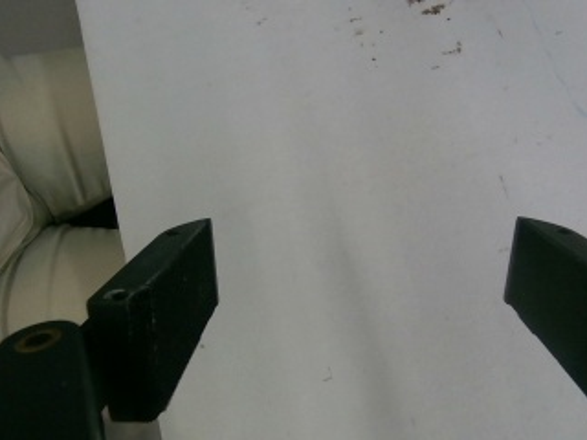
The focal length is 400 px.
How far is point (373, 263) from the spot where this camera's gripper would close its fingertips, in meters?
0.13

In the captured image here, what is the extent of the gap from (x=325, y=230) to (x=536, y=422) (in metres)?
0.16

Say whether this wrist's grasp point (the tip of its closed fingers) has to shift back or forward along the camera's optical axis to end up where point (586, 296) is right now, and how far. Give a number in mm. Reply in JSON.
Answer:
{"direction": "back", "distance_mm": 39}

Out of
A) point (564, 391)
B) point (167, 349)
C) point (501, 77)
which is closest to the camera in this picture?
point (167, 349)

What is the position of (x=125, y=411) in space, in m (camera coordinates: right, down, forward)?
(-0.030, 0.035, 0.075)

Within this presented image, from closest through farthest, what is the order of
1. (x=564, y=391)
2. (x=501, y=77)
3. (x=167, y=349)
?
1. (x=167, y=349)
2. (x=564, y=391)
3. (x=501, y=77)

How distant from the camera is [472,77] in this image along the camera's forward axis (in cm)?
25.2

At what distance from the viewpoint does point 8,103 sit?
0.40 m

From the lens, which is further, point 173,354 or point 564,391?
point 564,391

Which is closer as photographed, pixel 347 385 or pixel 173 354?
pixel 173 354

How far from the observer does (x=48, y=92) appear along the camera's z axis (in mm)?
405

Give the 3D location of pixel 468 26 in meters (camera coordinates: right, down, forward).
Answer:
(0.119, -0.131, 0.259)

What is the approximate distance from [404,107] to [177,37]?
0.531 ft

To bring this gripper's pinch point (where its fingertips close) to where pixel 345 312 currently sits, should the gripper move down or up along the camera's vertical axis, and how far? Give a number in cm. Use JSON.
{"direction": "down", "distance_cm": 4.8}

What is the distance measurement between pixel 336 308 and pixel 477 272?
0.09 m

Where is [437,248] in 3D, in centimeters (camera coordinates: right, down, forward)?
(8.7, 1.7, 23.4)

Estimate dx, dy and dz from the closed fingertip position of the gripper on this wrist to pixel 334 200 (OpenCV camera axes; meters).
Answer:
(0.008, -0.018, 0.134)

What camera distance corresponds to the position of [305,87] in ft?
0.86

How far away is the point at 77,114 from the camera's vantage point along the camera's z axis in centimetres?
40.7

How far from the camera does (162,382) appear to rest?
7.6 centimetres

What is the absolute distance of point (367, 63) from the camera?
26.1 cm

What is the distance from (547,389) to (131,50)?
337 millimetres

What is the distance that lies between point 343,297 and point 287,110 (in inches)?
4.90

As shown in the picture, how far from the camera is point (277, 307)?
0.24 meters

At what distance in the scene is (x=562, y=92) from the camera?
244 millimetres

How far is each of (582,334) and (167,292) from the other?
0.267 feet

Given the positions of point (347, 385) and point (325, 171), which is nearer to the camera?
point (347, 385)
